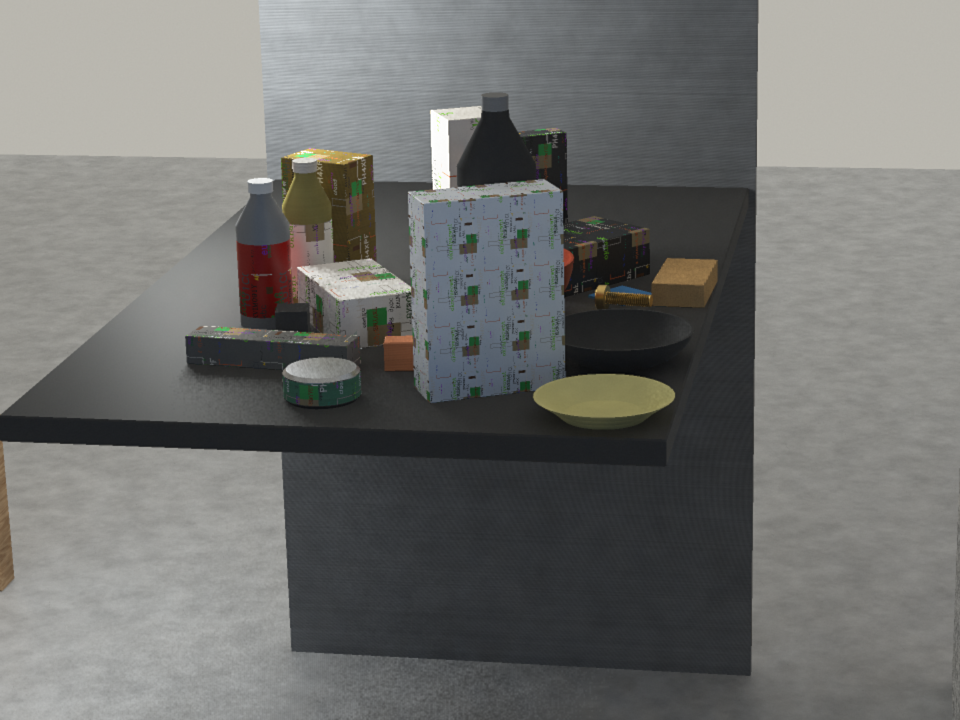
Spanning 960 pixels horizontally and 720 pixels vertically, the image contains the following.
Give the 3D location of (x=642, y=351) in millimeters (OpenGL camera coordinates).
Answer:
(179, 9, -2642)

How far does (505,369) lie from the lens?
2617mm

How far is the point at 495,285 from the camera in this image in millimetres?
2586

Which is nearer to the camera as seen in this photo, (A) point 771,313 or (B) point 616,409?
(B) point 616,409

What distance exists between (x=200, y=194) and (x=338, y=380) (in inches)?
181.18

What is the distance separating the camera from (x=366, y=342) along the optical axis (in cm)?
280.7

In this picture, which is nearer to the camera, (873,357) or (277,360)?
(277,360)

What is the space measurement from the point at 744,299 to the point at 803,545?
2.761ft

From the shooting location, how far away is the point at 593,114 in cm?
356.1

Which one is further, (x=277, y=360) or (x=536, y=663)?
(x=536, y=663)

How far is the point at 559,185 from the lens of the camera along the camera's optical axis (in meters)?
3.16

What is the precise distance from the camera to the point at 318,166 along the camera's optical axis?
2997 millimetres

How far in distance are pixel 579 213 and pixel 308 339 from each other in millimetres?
794

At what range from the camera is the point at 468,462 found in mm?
3760

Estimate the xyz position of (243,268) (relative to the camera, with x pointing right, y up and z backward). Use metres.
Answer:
(-0.284, 0.110, -2.877)

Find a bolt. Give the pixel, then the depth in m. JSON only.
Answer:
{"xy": [620, 298], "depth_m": 2.923}

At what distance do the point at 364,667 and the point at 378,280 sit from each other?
1.15m

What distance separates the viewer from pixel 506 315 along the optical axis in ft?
8.53
